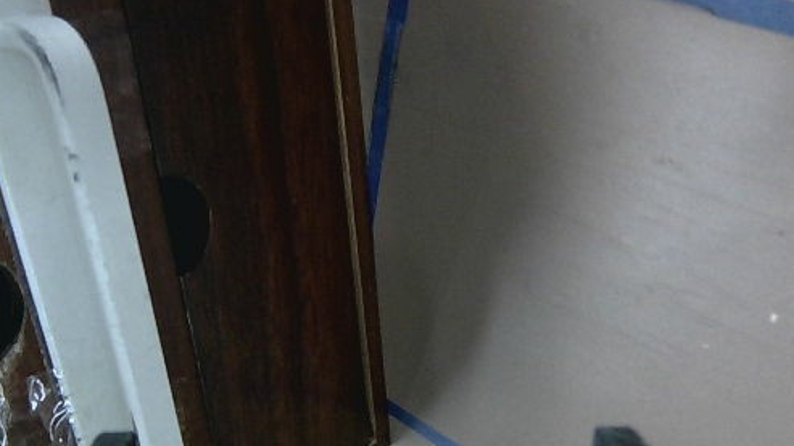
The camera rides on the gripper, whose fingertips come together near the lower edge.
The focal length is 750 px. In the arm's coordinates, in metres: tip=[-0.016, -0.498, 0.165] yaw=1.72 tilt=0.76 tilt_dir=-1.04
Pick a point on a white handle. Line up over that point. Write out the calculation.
White handle: at (33, 76)
Spot straight below the gripper: (655, 199)
Offset right in the picture ≈ -0.109 m
Offset up in the picture ≈ 0.060 m
Picture right, in the arm's axes = (cos(yaw), sin(yaw)) = (cos(1.72), sin(1.72)) = (-0.149, 0.989)
Picture up, in the arm's axes = (-sin(yaw), cos(yaw)) = (-0.989, -0.149)
Move = offset right × picture right + offset up × picture up = -0.109 × (-0.149, 0.989) + 0.060 × (-0.989, -0.149) = (-0.043, -0.117) m
New position = tip + move = (-0.016, -0.498) + (-0.043, -0.117) = (-0.059, -0.615) m
Distance to move = √((-0.043)² + (-0.117)²) = 0.125 m
Already lined up (within 0.02 m)? 0.125 ≥ 0.02, so no
